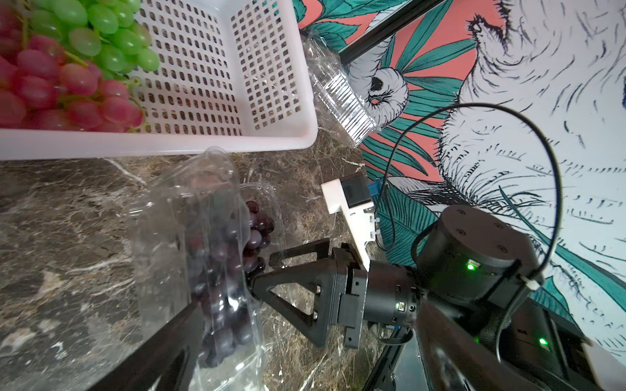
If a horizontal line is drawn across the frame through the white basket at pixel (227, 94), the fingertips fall below it.
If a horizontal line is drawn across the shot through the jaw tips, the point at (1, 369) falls below it.
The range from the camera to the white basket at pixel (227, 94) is 0.313 m.
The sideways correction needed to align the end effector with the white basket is 0.114 m left.
